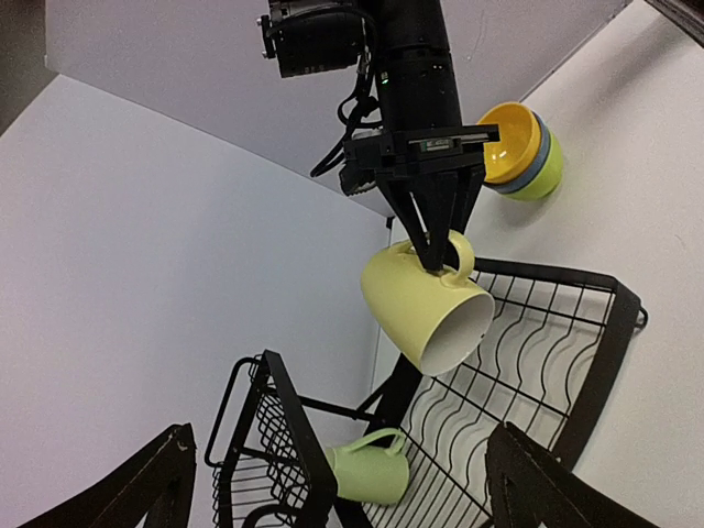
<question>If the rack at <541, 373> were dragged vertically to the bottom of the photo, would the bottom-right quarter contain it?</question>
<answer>Yes.</answer>
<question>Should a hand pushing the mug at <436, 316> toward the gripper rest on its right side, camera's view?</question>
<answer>Yes.</answer>
